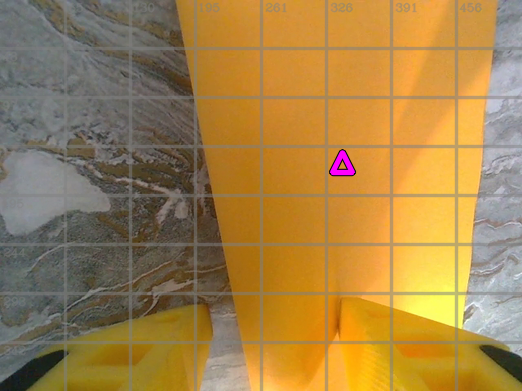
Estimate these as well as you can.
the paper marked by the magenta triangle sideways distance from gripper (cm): 2 to the right
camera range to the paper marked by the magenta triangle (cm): 9
